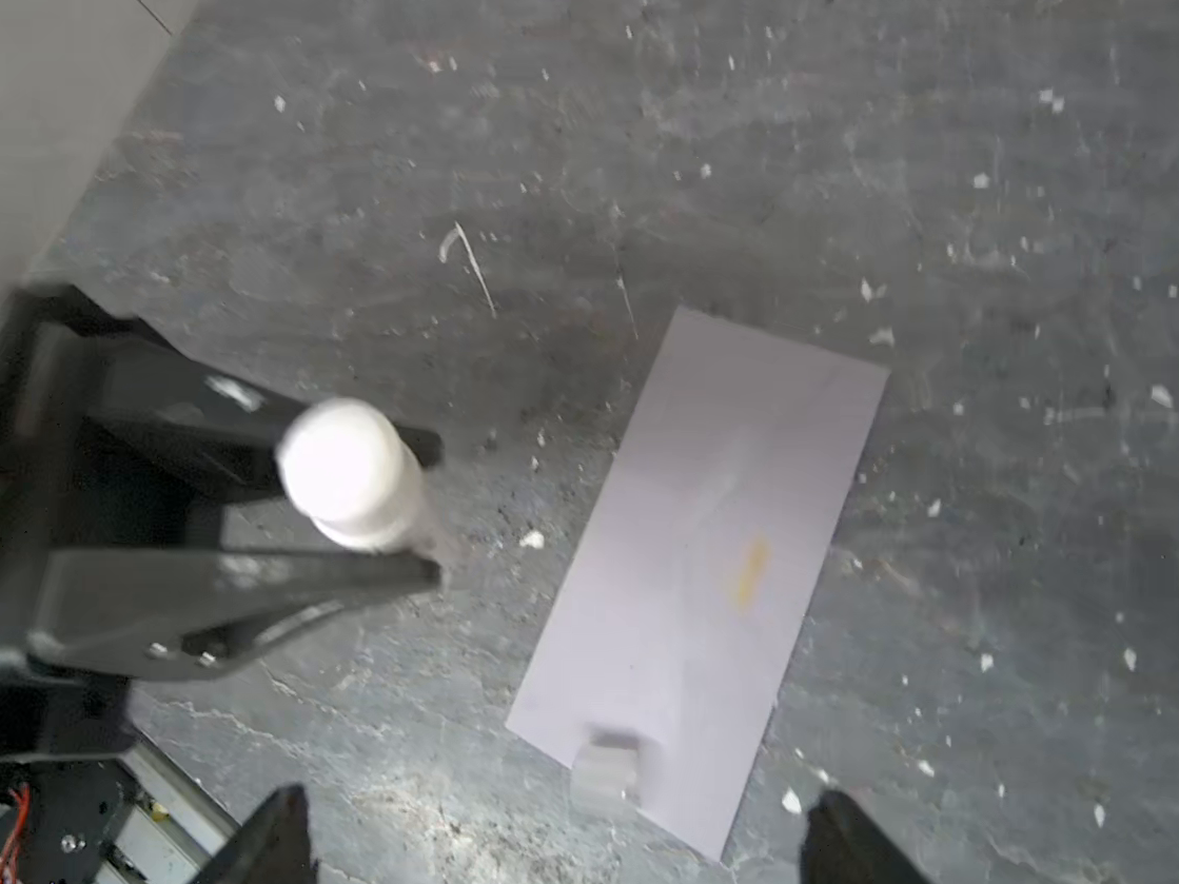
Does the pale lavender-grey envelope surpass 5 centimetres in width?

yes

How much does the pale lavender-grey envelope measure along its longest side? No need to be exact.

Along its longest axis, the pale lavender-grey envelope measures 19 centimetres.

